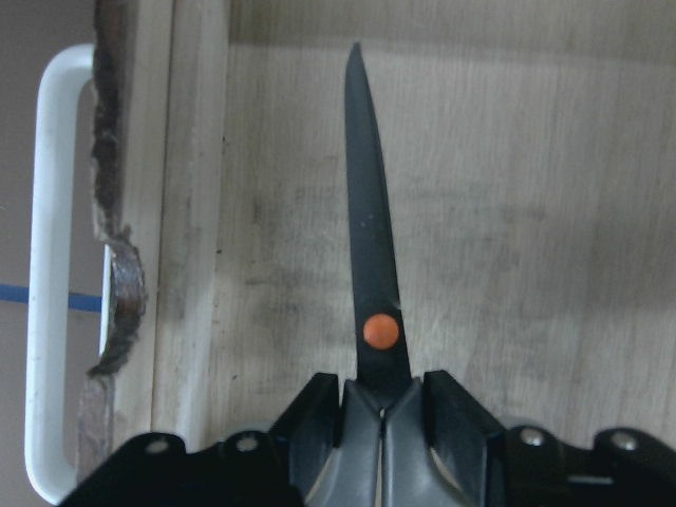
Identify the one closer to the camera: point 104,109 or point 459,376. Tell me briefly.
Answer:
The nearer one is point 104,109.
Camera-to-blades at 370,242 range? I need it in cm. Roughly is fine. Tell me briefly.
Answer:
About 15 cm from the camera.
How far off is point 154,71 from whoever took this picture? I need it in cm. Roughly is fine. Tell me briefly.
Answer:
It's roughly 15 cm from the lens.
Depth to point 188,200, please. I need it in cm. Roughly is fine. Tell me briefly.
Answer:
Looks like 17 cm.
At what distance from the camera does point 220,108 appear? I need it in cm. Roughly is fine. Tell me briefly.
Answer:
Depth: 20 cm.
Give an estimate of the distance between the blades at 370,242 and point 459,376. I need it in cm. Roughly is fine. Tell me briefly.
Answer:
Estimated: 9 cm.
Depth of point 659,170 from the viewer? I need it in cm. Roughly is fine. Tell me briefly.
Answer:
The camera is 20 cm from point 659,170.
Can you tell how far point 322,83 is from the camera? I need it in cm. Roughly is fine. Tell me briefly.
Answer:
The depth is 20 cm.
